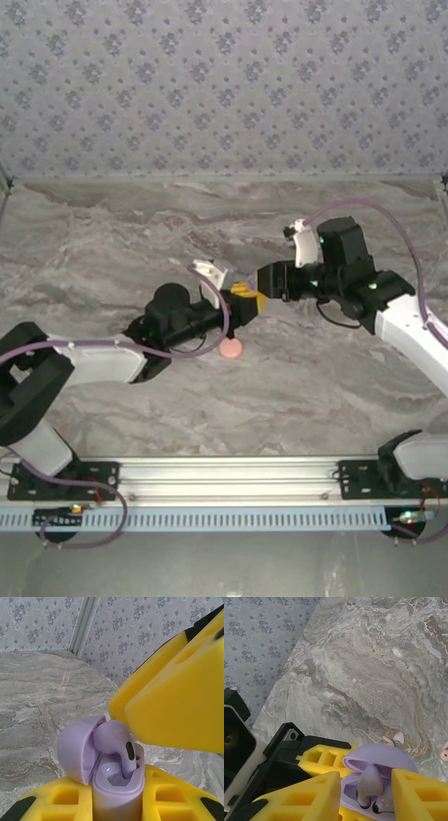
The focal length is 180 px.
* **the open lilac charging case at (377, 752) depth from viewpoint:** 0.107 m.
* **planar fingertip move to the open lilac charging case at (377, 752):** Right by 0.007 m and up by 0.003 m.
